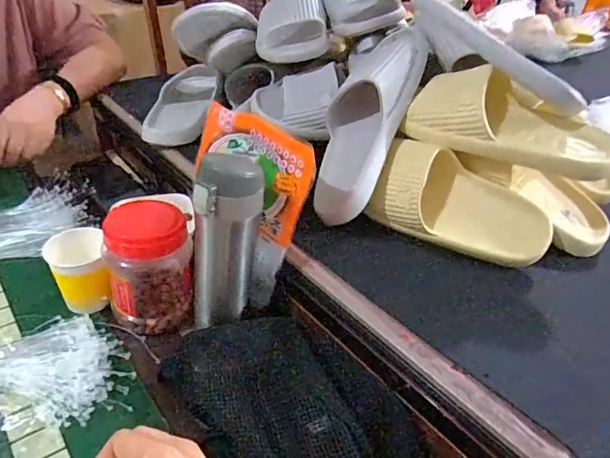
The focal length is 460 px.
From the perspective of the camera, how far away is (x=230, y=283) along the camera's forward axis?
505 millimetres

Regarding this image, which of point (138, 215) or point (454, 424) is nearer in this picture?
point (454, 424)

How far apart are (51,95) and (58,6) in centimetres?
22.9

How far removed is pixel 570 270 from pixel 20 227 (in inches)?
28.24

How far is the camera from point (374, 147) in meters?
0.521

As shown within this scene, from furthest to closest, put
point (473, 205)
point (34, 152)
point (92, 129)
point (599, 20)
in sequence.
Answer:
point (599, 20) > point (92, 129) > point (34, 152) > point (473, 205)

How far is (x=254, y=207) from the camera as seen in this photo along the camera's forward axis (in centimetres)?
45.9

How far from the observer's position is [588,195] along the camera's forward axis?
572 mm

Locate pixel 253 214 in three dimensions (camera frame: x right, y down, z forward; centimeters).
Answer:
(-5.1, -1.5, 46.3)

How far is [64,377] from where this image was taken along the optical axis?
18.07 inches

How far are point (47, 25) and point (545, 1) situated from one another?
50.17 inches

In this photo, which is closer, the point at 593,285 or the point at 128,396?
the point at 128,396

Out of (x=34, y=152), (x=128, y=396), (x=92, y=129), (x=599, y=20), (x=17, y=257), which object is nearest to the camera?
(x=128, y=396)

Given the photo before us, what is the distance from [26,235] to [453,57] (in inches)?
23.66

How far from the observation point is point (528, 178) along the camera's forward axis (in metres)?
0.566

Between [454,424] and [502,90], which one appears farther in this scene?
[502,90]

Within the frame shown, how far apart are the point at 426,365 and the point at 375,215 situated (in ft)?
0.655

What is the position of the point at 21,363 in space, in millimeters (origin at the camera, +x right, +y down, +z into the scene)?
(-281, 133, 462)

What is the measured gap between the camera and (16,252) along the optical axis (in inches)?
24.43

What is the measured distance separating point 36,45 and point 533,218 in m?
0.925

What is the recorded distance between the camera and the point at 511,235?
522 mm

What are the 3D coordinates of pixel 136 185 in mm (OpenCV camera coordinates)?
(-296, -76, 814)

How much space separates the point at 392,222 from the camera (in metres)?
0.543
